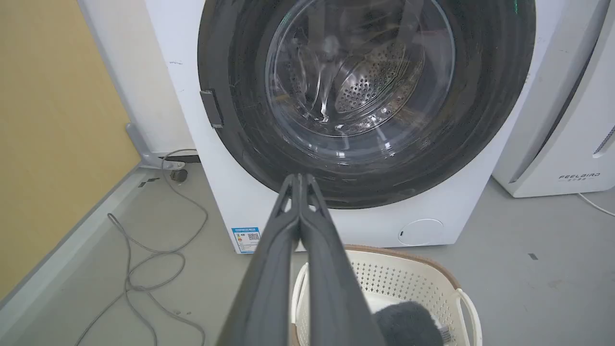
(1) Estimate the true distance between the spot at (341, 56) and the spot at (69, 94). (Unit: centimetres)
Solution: Somewhere around 87.4 centimetres.
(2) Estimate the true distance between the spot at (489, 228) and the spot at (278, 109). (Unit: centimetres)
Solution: Somewhere around 73.3 centimetres.
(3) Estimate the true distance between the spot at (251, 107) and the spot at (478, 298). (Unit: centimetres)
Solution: Somewhere around 67.1 centimetres.
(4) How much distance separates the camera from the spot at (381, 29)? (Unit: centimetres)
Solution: Depth: 36.1 centimetres.
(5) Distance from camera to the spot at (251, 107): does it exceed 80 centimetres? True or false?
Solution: False
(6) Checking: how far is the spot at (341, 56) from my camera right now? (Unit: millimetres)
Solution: About 391 millimetres.
